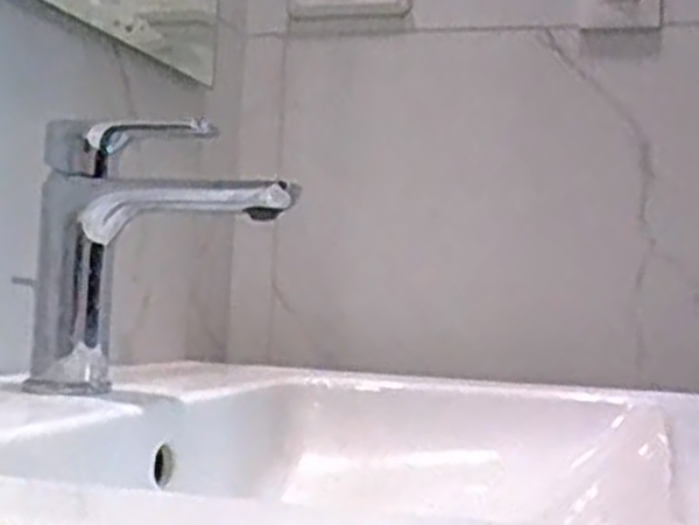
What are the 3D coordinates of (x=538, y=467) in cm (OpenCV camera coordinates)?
(12.2, 13.2, 59.8)

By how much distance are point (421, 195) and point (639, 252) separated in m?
0.218

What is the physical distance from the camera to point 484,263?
91.4cm

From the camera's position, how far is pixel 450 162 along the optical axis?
91.8 centimetres

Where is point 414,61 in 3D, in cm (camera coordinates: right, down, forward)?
(6.3, -19.6, 91.1)

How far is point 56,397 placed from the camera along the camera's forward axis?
0.527 metres

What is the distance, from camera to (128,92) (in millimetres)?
741

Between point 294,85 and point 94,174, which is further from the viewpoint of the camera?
point 294,85

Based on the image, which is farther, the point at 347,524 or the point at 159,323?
the point at 159,323

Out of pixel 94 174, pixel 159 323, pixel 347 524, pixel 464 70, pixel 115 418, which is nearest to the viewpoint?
pixel 115 418

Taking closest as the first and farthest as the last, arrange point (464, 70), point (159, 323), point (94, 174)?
point (94, 174), point (159, 323), point (464, 70)

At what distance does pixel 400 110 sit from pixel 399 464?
0.396m

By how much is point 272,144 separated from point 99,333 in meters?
0.407

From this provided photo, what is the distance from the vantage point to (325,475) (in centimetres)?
65.5

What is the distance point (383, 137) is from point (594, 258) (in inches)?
9.38

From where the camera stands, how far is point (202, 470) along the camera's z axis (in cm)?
56.7

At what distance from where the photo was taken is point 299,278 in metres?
0.935

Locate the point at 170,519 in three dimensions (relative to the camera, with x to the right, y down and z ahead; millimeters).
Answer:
(-100, 143, 528)

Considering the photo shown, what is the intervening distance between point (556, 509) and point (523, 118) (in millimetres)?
438

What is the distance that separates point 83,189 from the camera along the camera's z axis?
0.553 m

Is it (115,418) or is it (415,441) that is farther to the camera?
(415,441)

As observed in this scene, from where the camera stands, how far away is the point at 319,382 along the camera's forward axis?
0.734m

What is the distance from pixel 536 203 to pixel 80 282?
0.480m
